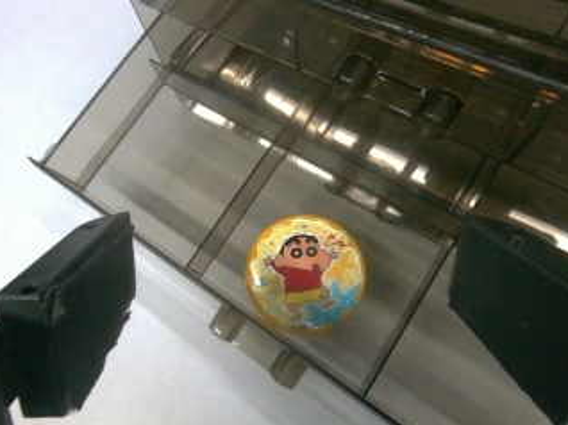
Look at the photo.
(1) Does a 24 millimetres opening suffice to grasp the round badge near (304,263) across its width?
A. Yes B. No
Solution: B.
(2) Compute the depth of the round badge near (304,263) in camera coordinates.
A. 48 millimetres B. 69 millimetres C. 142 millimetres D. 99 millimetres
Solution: C.
